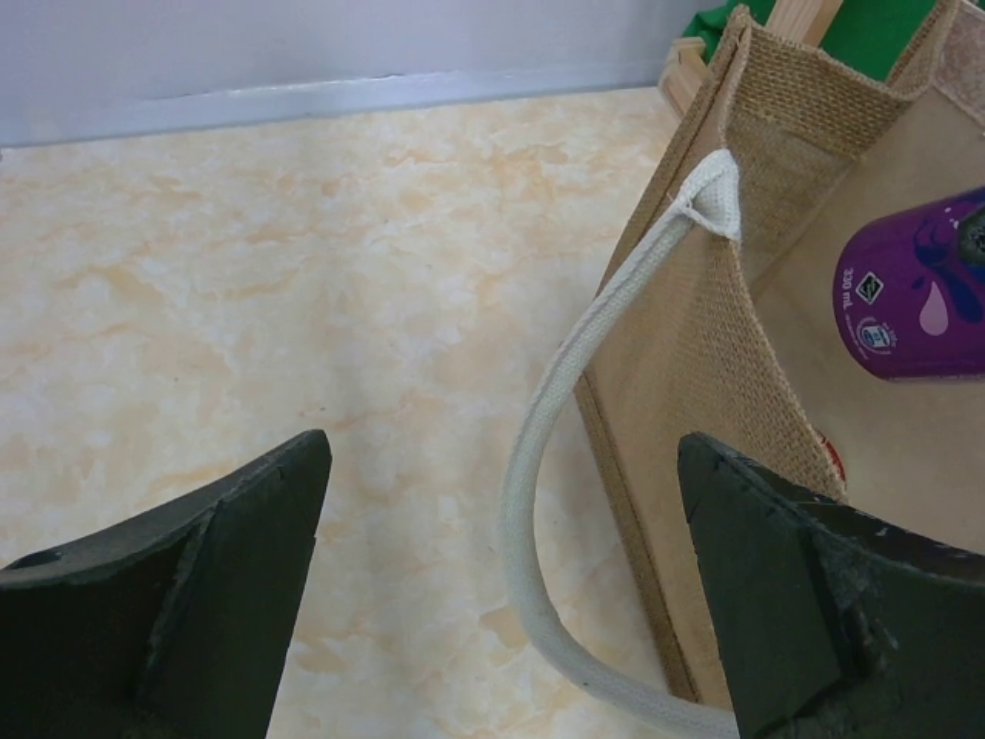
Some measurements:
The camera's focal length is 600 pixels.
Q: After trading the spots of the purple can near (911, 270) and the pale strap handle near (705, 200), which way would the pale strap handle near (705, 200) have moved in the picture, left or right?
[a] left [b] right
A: b
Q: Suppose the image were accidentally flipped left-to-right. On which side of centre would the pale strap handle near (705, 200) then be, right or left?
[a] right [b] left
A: b
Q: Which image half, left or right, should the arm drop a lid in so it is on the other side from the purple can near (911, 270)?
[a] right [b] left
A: b
